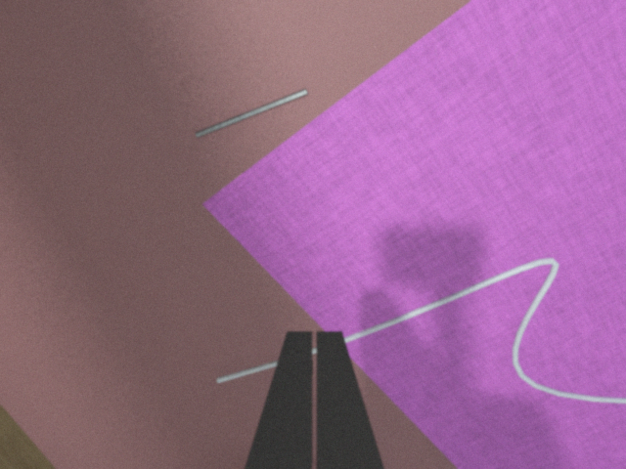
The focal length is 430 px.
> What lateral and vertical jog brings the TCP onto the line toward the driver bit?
3.5 cm to the left, 1.7 cm up
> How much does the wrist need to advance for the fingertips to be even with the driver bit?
16.7 cm
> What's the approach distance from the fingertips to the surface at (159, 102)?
17.2 cm
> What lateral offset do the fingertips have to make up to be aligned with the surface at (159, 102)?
8.7 cm to the left
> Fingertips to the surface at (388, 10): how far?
18.5 cm
